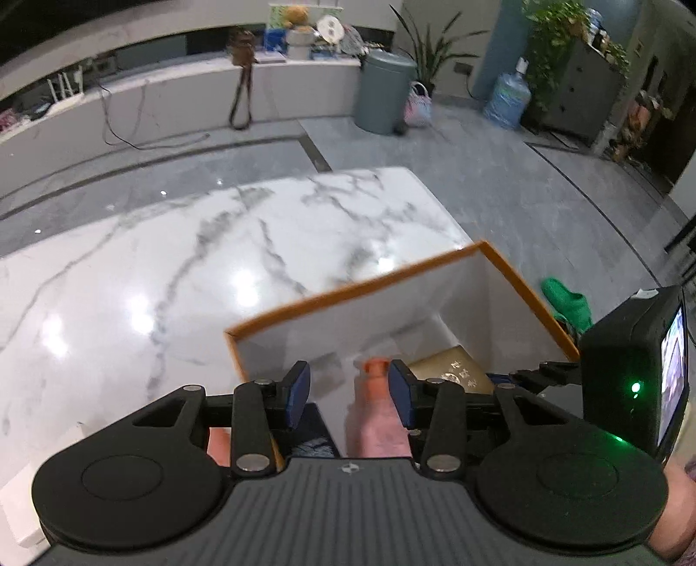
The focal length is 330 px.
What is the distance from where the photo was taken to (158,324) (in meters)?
0.287

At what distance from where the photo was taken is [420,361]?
24.1 centimetres

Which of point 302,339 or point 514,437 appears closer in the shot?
point 514,437

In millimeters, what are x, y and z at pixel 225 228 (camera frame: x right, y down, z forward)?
(-153, -77, 378)

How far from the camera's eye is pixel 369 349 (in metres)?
0.303

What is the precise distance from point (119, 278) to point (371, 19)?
1840 mm

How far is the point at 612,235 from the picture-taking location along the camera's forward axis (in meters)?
1.380

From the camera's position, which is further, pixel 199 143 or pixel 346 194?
pixel 199 143

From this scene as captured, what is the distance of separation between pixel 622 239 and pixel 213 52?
8.114ft

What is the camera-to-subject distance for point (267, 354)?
216 mm

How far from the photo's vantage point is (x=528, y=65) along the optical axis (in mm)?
1733

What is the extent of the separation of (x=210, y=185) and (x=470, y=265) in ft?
3.489

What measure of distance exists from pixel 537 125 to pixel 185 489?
2906 millimetres

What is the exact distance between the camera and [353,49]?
53.90 inches

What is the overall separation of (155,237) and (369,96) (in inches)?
53.95

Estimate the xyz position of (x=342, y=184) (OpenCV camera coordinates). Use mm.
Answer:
(-9, -156, 465)

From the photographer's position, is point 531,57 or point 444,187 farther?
point 531,57

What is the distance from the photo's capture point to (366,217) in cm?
42.7

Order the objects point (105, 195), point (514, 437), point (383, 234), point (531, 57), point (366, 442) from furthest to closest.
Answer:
point (531, 57)
point (105, 195)
point (383, 234)
point (366, 442)
point (514, 437)

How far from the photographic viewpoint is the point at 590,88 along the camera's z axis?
182.7 cm

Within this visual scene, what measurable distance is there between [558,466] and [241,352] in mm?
182

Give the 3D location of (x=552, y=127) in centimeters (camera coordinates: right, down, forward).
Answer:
(176.7, -141.5, 216.3)

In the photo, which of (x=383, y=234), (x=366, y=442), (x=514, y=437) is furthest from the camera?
(x=383, y=234)
